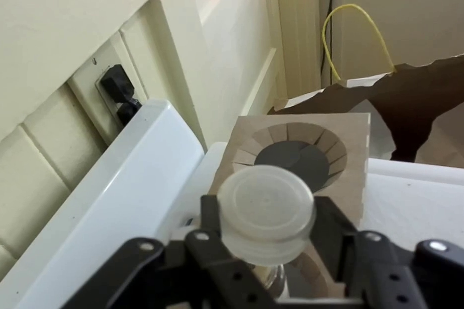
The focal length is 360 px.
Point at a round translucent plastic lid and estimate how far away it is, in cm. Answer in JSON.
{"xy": [266, 203], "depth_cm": 16.2}
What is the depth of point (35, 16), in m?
0.291
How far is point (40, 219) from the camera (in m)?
0.346
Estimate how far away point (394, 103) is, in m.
0.556
